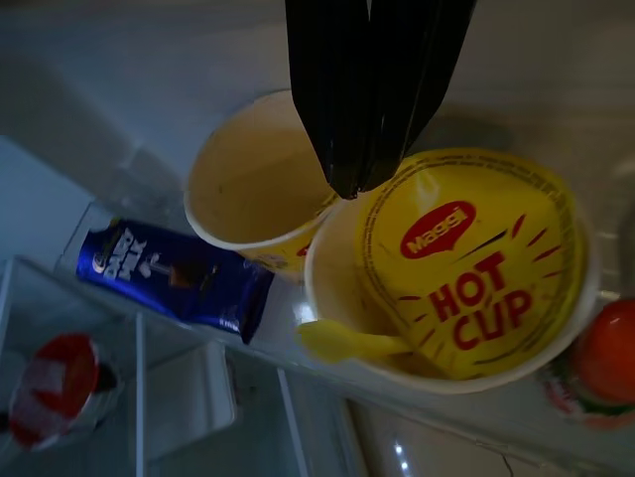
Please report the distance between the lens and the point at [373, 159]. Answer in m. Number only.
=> 0.084
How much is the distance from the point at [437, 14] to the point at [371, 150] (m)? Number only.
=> 0.027
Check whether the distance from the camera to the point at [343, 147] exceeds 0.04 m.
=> yes
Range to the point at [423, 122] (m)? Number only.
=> 0.078
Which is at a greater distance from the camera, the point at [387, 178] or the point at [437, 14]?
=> point at [387, 178]
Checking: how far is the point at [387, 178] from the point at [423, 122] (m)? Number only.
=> 0.017
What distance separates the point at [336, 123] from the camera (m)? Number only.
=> 0.075
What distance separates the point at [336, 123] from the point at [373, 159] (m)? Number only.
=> 0.013
